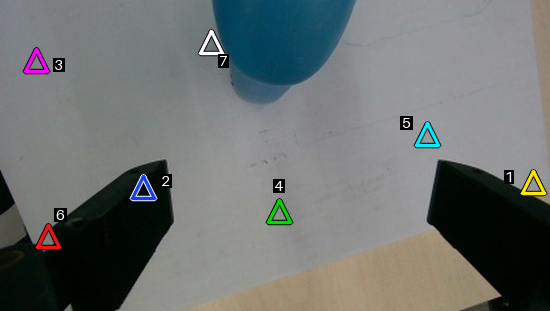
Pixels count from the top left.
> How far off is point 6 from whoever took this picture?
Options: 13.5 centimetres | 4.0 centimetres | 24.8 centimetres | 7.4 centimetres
24.8 centimetres
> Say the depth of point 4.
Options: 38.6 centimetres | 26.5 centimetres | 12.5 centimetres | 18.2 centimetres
26.5 centimetres
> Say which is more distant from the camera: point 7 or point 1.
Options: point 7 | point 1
point 1
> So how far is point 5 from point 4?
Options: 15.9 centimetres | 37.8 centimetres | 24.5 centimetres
15.9 centimetres
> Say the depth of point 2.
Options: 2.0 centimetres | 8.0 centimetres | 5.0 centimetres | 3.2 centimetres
8.0 centimetres
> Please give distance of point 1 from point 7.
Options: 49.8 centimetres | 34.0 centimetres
34.0 centimetres
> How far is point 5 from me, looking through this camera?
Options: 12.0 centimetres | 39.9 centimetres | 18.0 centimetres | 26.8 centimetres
26.8 centimetres
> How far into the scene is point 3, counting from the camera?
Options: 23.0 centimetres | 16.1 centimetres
23.0 centimetres
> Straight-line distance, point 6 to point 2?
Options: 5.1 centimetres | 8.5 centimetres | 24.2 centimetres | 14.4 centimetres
24.2 centimetres
